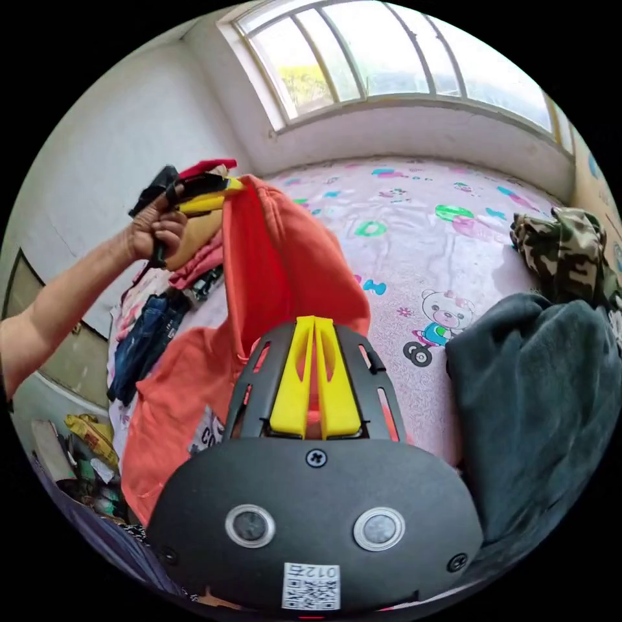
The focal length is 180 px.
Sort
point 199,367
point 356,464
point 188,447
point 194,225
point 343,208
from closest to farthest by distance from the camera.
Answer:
point 356,464
point 188,447
point 199,367
point 194,225
point 343,208

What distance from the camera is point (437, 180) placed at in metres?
0.677

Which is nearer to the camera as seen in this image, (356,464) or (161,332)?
(356,464)

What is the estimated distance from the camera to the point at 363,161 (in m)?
1.188

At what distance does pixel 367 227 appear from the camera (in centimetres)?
57.2

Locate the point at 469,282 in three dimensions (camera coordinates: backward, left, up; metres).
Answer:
(-0.337, -0.386, 0.084)

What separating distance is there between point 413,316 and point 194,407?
0.543 m

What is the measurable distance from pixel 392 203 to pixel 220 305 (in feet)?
2.551

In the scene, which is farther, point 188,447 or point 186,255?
point 186,255

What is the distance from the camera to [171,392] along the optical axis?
0.391 m

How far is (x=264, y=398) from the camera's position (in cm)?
6.8

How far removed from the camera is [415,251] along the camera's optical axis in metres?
0.444

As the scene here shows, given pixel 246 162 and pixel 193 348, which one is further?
pixel 246 162

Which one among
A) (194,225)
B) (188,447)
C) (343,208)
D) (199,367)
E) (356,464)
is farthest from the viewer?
(343,208)

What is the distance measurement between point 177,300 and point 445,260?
37.36 inches

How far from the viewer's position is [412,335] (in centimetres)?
32.6

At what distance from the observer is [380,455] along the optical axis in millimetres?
44

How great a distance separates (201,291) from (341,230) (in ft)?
1.827

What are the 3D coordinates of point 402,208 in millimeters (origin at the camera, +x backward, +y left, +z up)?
(-586, -362, 425)

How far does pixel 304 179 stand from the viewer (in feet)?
3.978

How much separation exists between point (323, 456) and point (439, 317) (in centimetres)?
38.5

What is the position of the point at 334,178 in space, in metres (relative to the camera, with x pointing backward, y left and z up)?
(-1.023, -0.165, 0.939)
